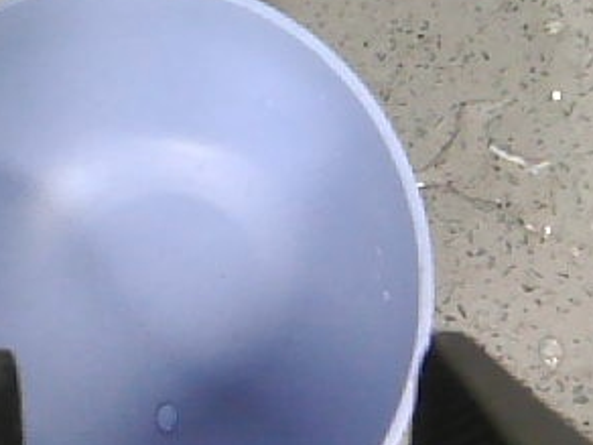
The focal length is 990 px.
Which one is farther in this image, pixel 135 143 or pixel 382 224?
pixel 135 143

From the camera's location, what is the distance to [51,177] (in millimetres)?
303

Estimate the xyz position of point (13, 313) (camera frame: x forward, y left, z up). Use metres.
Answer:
(0.295, 0.085, -0.027)

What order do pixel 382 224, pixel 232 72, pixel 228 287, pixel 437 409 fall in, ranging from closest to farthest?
pixel 437 409, pixel 382 224, pixel 232 72, pixel 228 287

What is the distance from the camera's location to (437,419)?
0.109 m

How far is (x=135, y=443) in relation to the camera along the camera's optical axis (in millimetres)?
279

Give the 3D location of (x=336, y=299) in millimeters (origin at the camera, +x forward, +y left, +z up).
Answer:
(270, -10, -21)

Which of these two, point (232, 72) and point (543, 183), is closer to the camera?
point (232, 72)

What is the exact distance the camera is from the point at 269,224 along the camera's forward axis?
0.296 meters

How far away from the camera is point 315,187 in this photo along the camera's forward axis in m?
0.277

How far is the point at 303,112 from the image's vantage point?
0.874ft

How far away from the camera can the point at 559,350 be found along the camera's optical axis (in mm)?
291

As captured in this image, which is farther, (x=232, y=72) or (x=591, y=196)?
(x=591, y=196)

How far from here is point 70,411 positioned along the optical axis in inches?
11.13

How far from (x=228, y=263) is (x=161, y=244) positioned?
2.2 cm

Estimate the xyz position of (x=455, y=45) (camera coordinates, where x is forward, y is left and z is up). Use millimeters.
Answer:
(308, -49, 55)

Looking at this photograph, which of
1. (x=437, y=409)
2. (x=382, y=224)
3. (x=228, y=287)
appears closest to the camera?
(x=437, y=409)

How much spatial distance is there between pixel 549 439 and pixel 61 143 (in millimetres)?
233

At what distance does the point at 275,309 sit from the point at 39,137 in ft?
0.292

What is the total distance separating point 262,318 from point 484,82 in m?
0.098

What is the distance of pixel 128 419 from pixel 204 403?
22mm

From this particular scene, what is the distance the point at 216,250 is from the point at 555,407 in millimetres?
105

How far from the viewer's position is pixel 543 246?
0.295 meters
